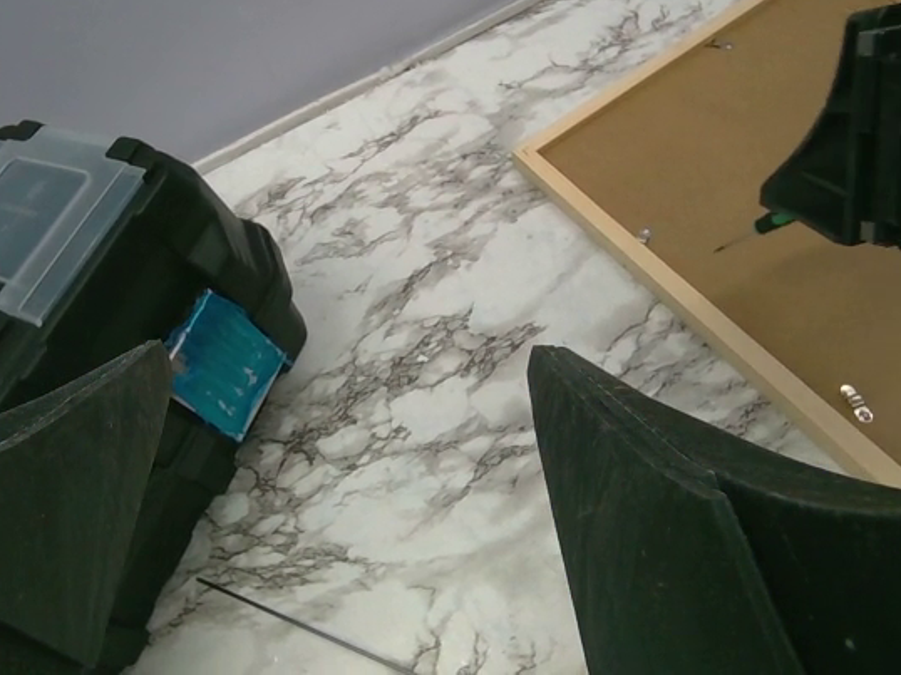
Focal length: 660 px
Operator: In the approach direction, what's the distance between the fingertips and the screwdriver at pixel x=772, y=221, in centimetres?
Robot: The screwdriver at pixel x=772, y=221 is 18.7 cm ahead.
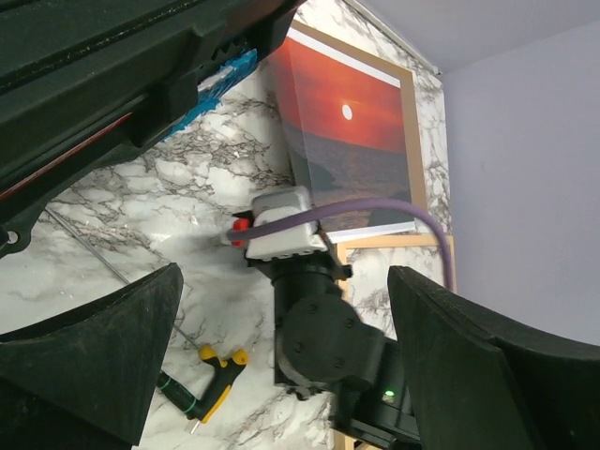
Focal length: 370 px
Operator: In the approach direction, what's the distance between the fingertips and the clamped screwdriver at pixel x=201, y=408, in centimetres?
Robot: The clamped screwdriver at pixel x=201, y=408 is 1.2 cm ahead.
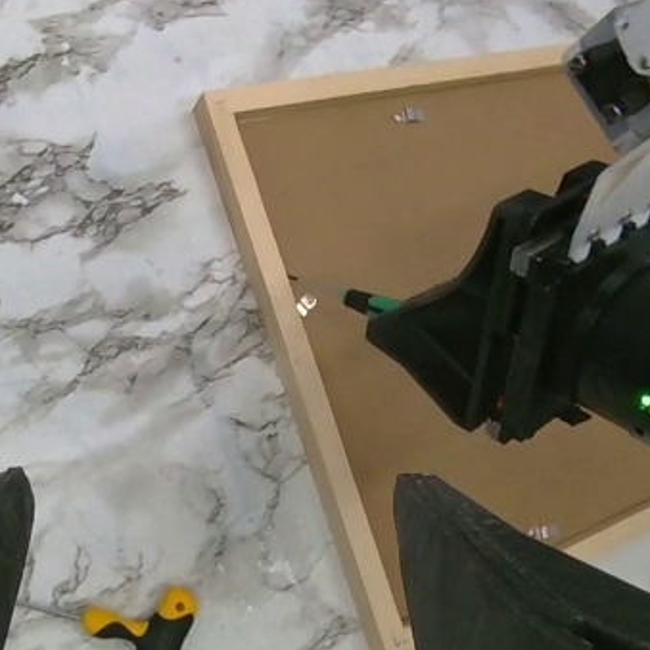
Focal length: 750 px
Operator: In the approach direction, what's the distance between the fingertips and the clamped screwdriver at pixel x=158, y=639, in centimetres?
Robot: The clamped screwdriver at pixel x=158, y=639 is 6.8 cm ahead.
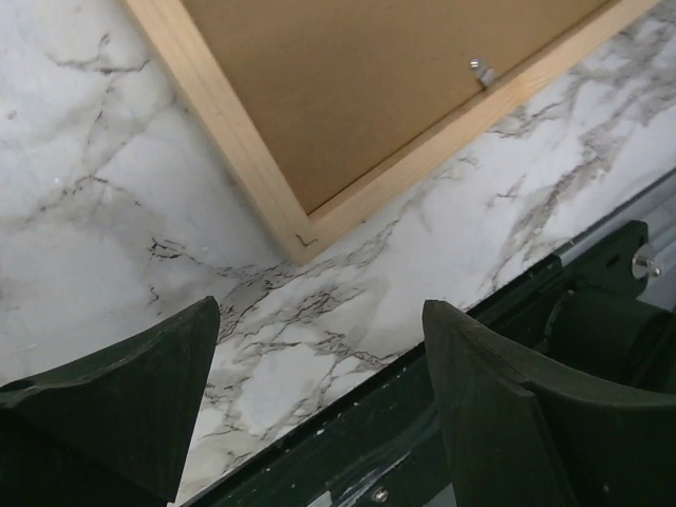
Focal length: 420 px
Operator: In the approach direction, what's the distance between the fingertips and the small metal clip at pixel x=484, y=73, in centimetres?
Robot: The small metal clip at pixel x=484, y=73 is 12.2 cm ahead.
